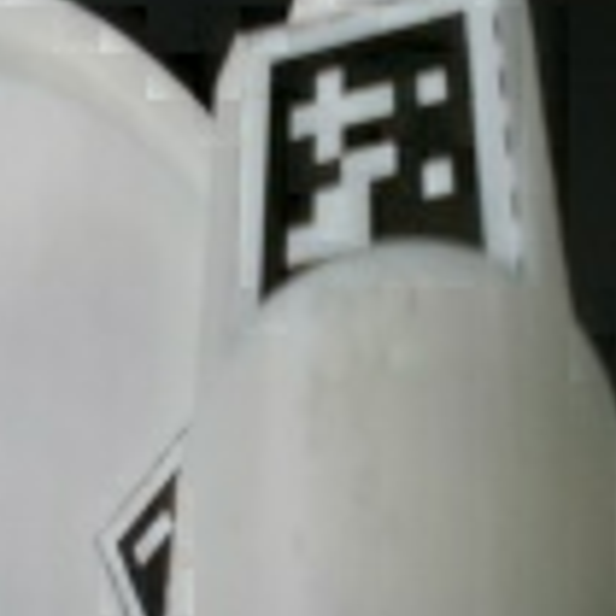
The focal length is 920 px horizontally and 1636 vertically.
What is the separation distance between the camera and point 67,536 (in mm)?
184

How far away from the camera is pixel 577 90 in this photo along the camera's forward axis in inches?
7.90

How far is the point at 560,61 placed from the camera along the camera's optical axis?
0.202 metres

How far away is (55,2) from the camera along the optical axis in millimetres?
199

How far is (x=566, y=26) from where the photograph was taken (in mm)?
203

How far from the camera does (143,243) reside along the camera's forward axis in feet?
0.633

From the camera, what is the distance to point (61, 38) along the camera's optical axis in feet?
0.649

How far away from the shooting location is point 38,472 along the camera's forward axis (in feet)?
0.610

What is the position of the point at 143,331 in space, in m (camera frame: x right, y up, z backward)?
(-0.033, -0.003, -0.190)

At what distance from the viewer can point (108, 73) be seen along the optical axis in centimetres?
19.5
